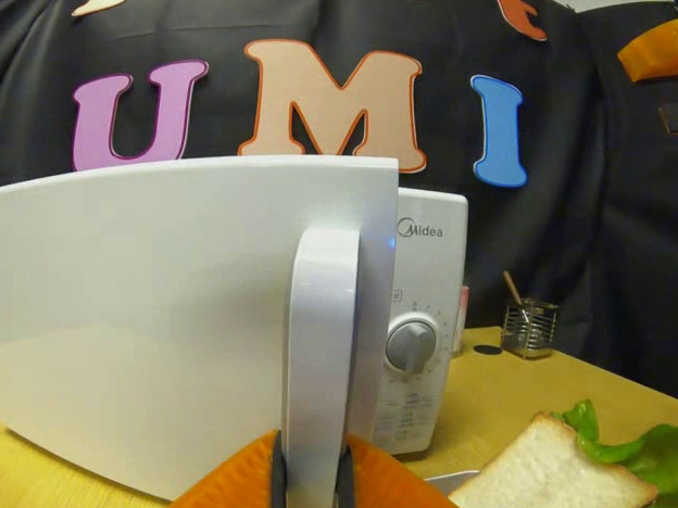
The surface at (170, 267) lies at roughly 12 cm from the camera.
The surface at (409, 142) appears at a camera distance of 59 cm.
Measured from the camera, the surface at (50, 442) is 13 cm away.
